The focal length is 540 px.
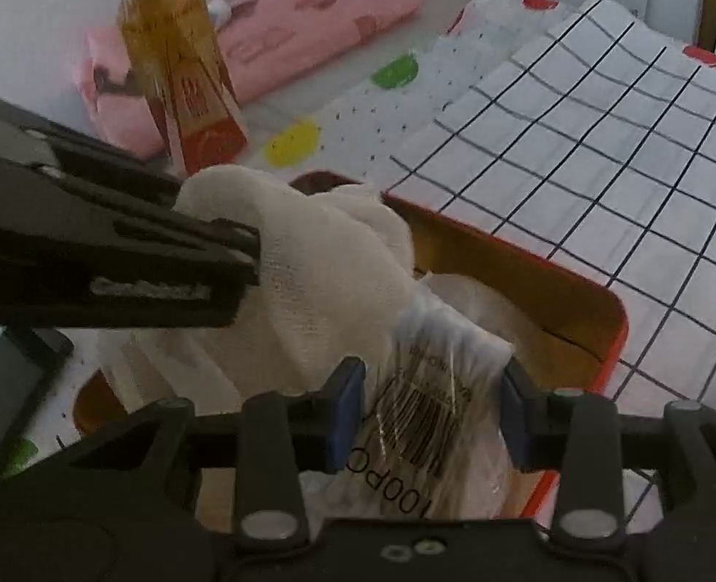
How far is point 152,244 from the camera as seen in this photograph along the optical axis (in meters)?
0.110

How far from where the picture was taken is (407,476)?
0.413 feet

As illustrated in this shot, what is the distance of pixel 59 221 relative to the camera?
3.71 inches

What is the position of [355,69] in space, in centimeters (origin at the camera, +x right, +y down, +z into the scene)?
(-0.6, -19.7, 45.7)

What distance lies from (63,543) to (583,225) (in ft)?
1.034

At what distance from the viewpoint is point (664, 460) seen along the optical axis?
0.078 meters

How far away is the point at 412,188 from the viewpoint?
0.352 metres

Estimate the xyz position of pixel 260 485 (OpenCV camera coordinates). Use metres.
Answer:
(-0.014, 0.026, 0.070)

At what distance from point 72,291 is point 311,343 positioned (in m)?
0.067

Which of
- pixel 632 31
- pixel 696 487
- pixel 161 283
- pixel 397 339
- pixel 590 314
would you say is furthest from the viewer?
pixel 632 31

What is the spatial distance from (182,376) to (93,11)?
0.577 m

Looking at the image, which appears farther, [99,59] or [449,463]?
[99,59]

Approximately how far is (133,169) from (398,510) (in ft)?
0.458

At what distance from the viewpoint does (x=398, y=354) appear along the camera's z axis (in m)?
0.138

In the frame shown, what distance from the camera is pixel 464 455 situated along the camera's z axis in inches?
4.90

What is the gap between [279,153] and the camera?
0.396 metres

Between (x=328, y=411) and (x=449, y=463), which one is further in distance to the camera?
(x=449, y=463)

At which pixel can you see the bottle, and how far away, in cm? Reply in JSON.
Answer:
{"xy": [175, 54], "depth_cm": 32.6}
